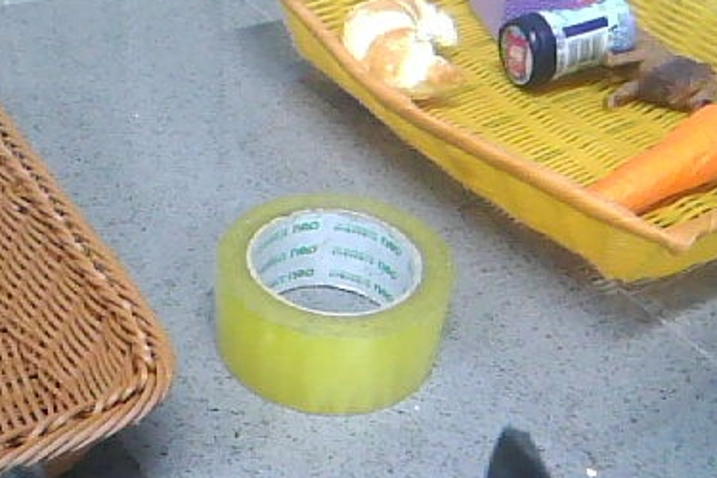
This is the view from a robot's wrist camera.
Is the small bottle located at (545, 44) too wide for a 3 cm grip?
yes

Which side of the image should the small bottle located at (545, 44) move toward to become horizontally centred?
left

